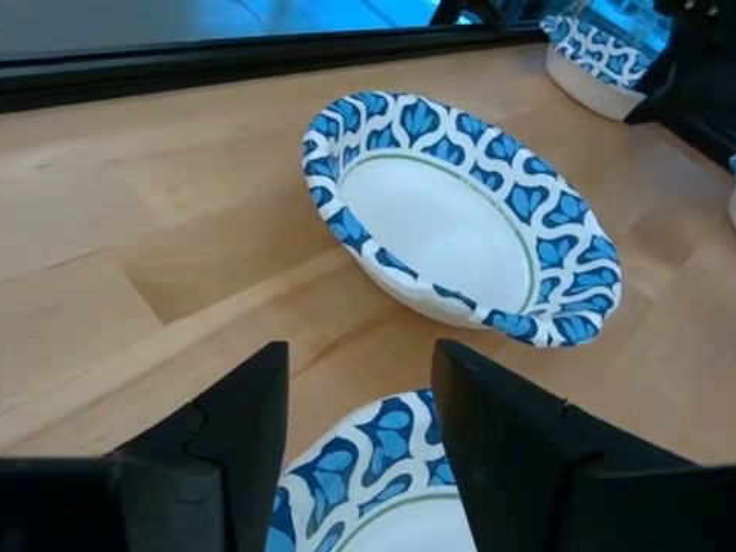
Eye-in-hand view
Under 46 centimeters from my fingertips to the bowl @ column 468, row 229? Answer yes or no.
Yes.
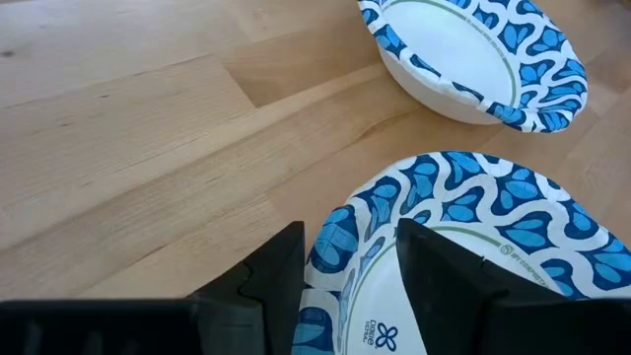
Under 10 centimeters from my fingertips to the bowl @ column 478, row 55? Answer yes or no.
No.
